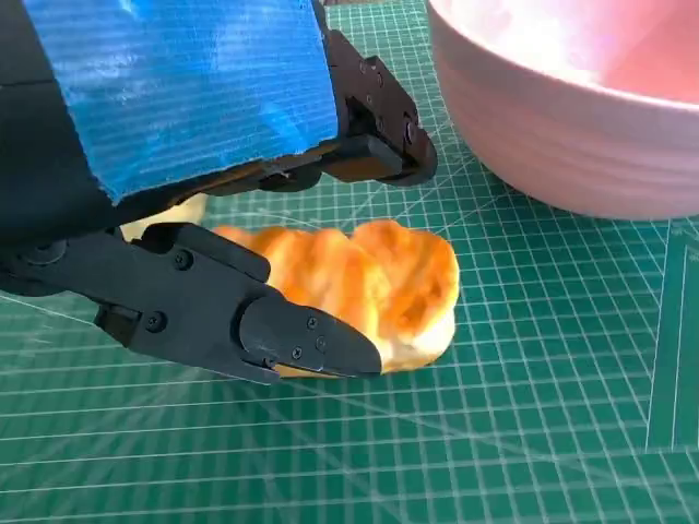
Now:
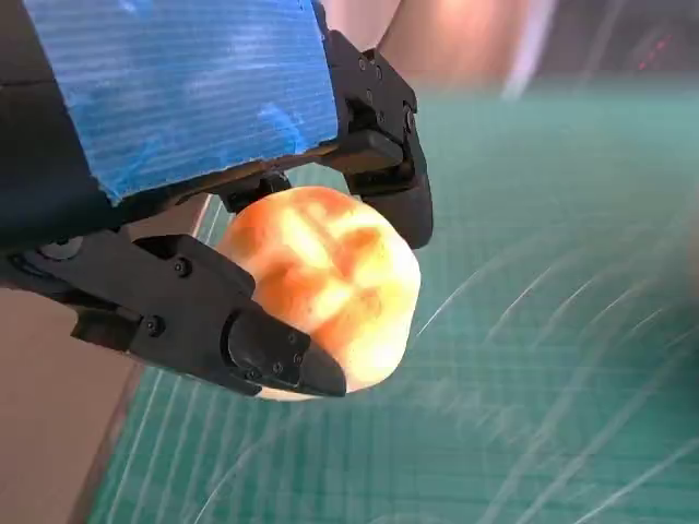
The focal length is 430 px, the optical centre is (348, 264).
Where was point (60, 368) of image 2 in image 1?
out of view
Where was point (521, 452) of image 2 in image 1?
hidden
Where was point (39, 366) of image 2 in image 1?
out of view
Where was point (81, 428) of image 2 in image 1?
out of view
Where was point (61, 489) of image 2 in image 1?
out of view
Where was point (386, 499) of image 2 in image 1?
hidden
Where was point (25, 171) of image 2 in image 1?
on the gripper
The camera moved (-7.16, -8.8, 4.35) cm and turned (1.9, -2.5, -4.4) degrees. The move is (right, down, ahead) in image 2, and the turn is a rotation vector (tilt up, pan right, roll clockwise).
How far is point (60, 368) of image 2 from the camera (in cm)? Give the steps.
Match in image 1: out of view, so can't triangulate
Estimated depth ≈ 21.1 cm
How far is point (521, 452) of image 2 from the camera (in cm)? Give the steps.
Match in image 1: hidden, so can't triangulate
Estimated depth ≈ 18.3 cm
